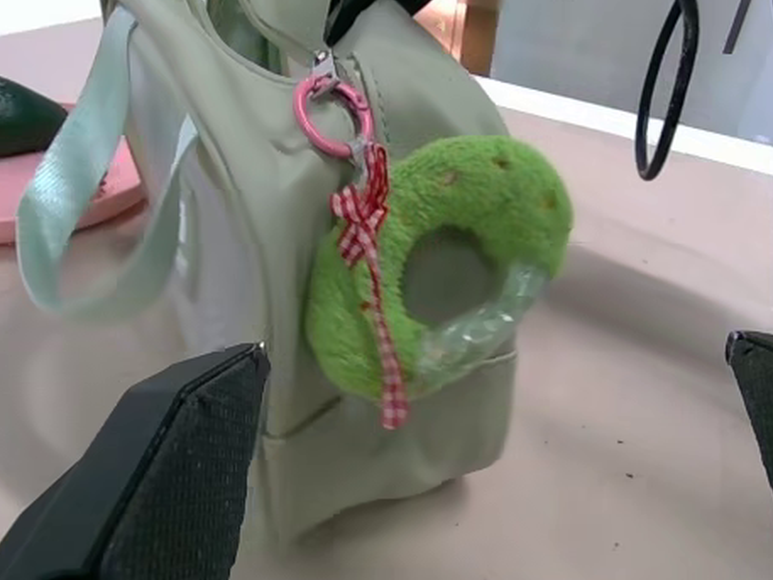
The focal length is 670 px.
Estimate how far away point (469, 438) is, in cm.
23.8
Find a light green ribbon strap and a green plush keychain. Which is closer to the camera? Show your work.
Light green ribbon strap: at (63, 188), depth ≈ 22.9 cm
Green plush keychain: at (487, 188), depth ≈ 17.4 cm
Compare the depths: 17.4 < 22.9
Answer: green plush keychain
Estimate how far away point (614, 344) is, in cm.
35.9
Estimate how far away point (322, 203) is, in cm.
17.3
